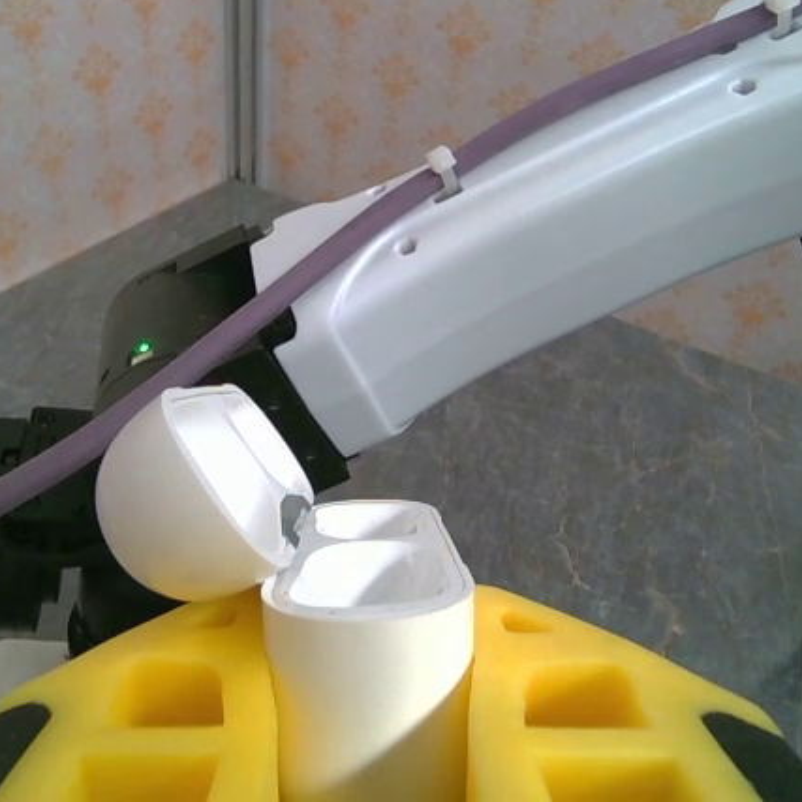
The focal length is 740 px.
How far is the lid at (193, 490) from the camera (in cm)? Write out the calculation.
Real size ≈ 1.9 cm
Edge pixels: (137, 415), (261, 580)
Apparent size = √((261 - 137)² + (580 - 415)²) = 206 px
Distance from the camera = focal length × real size / apparent size = 740 × 1.9 / 206 = 6.8 cm
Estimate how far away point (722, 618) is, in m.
0.474
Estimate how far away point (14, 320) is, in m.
0.654
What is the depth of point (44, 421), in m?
0.242
